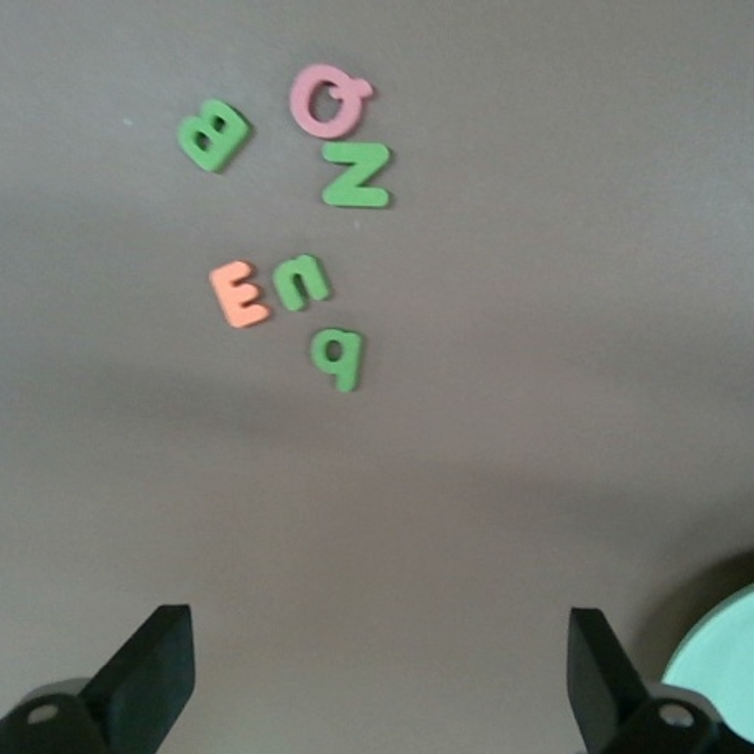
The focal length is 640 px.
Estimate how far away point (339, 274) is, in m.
0.334
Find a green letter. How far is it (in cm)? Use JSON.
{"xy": [343, 363], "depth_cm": 34.0}
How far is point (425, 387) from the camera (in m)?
0.347
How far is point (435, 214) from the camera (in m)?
0.323
